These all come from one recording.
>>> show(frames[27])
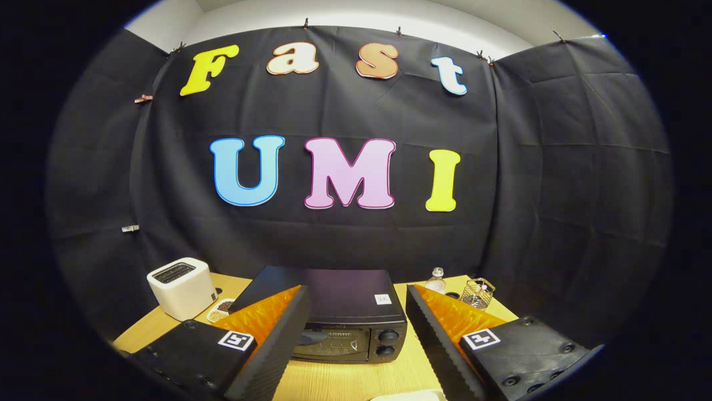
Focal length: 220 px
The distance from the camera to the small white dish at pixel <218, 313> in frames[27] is 472 millimetres.
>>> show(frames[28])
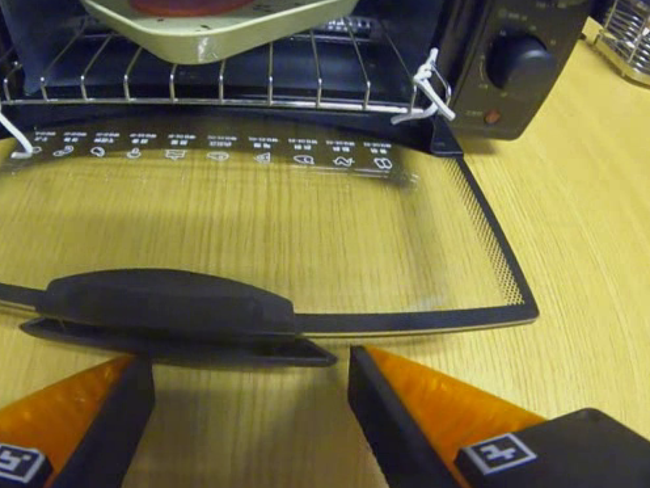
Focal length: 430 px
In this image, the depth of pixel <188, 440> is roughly 144 millimetres.
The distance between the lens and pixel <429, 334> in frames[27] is 84 millimetres.
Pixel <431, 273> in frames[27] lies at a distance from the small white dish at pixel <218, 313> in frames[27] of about 910 millimetres.
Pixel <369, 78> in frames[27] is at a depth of 837 millimetres.
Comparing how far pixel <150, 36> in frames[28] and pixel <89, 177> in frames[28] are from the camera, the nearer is pixel <150, 36> in frames[28].
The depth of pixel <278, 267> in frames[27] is 518 millimetres.
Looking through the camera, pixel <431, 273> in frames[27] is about 943 millimetres away.
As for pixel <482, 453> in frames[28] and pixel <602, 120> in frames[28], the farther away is pixel <602, 120> in frames[28].
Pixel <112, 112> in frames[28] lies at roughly 219 millimetres from the camera.
